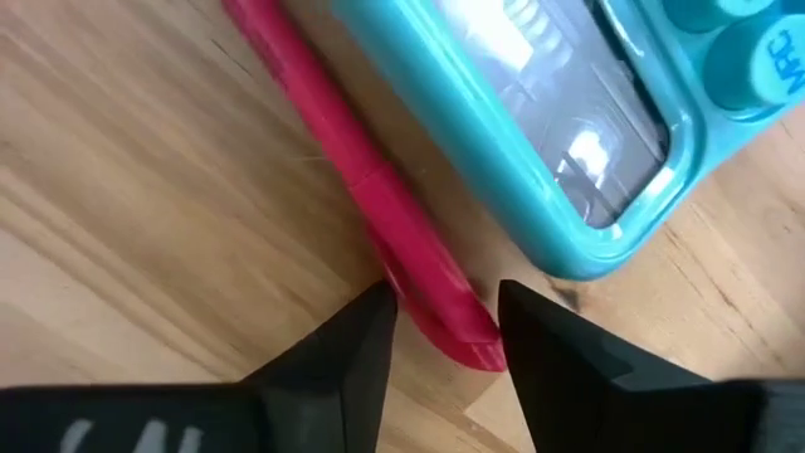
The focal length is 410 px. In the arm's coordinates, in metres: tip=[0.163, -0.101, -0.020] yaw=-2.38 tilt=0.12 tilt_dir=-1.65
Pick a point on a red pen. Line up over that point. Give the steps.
Red pen: at (365, 189)
Spot straight below the gripper: (450, 294)
Error right in the picture ≈ -0.023 m
Error up in the picture ≈ 0.030 m
Picture right, in the arm's axes = (cos(yaw), sin(yaw)) = (cos(-2.38), sin(-2.38)) = (-0.724, -0.690)
Picture up, in the arm's axes = (-sin(yaw), cos(yaw)) = (0.690, -0.724)
Move = error right × picture right + error up × picture up = -0.023 × (-0.724, -0.690) + 0.030 × (0.690, -0.724) = (0.037, -0.006) m
Target = tip + move = (0.163, -0.101) + (0.037, -0.006) = (0.200, -0.107) m
Length of the move = √(0.037² + (-0.006)²) = 0.037 m
Lined up before moving (within 0.02 m)? 0.037 ≥ 0.02, so no
